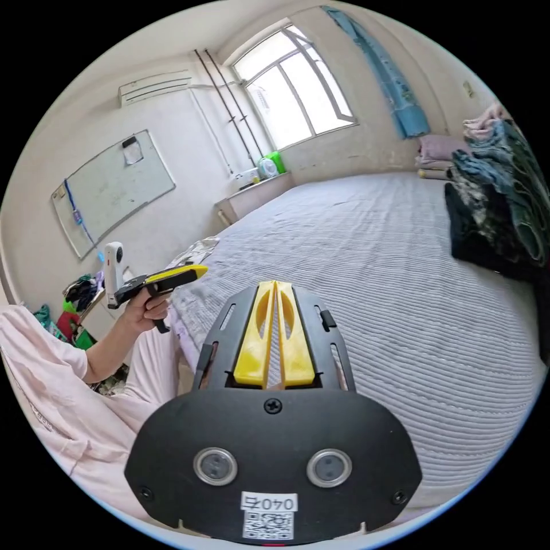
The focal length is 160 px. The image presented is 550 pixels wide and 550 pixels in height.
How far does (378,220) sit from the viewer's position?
0.537m

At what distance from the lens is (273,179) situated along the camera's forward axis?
1.796 meters

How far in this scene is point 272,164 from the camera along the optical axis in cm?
181.1

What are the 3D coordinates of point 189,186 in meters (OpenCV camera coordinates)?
(-0.943, -1.030, 1.449)

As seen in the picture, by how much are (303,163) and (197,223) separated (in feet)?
4.989

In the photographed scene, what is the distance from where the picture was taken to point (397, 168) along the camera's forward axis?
109.4 centimetres

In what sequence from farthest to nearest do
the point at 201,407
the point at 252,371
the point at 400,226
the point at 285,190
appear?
the point at 285,190
the point at 400,226
the point at 252,371
the point at 201,407

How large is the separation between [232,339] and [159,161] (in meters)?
2.054

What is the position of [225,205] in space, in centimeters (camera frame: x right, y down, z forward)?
(-54.7, -81.6, 160.0)

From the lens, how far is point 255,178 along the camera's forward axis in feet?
5.614

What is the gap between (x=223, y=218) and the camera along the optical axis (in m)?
1.713

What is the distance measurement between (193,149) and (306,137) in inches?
54.57

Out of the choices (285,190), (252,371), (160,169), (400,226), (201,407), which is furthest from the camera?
(285,190)

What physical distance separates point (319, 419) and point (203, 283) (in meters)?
0.697

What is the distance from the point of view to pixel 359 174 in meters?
1.402

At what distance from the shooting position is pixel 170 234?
4.745ft

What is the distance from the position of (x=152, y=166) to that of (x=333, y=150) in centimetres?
197.5

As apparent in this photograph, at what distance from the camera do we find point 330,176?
1.638 m

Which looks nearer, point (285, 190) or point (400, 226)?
point (400, 226)

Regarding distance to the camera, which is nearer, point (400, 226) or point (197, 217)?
point (400, 226)

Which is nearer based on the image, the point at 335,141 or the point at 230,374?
the point at 230,374

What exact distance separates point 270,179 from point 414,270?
195.9 centimetres

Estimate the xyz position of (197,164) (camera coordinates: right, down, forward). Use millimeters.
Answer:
(-883, -1319, 1423)
